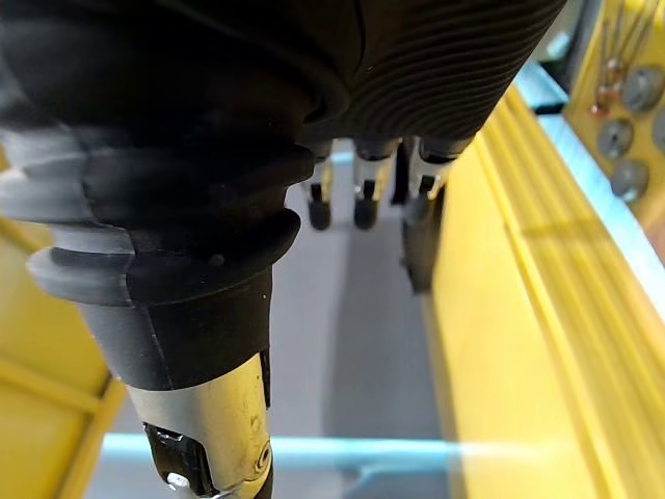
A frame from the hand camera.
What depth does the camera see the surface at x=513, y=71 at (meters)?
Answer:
0.078 meters
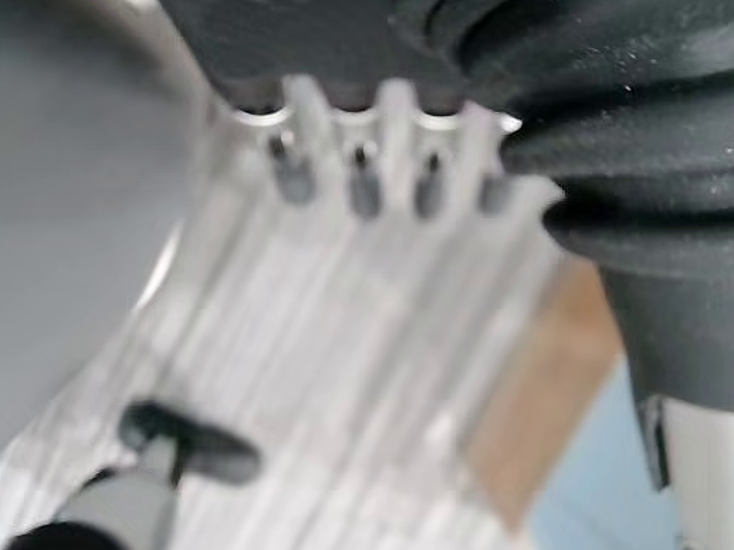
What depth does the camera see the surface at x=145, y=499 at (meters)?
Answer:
0.383 meters
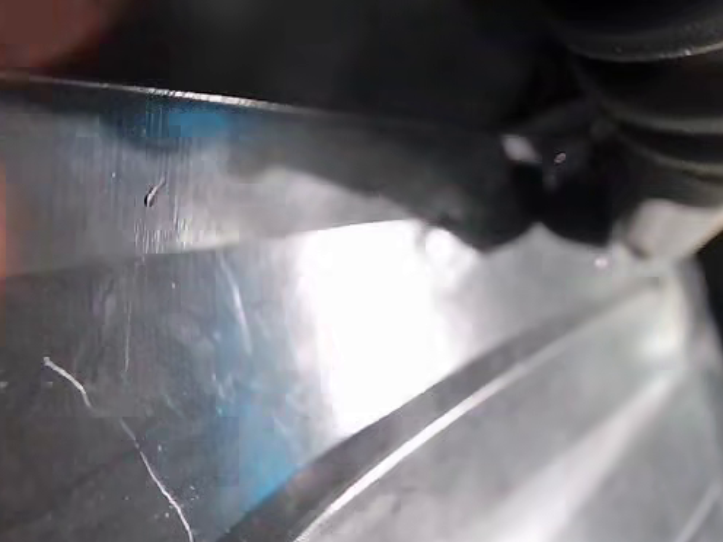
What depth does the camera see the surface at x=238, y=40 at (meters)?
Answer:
0.073 meters
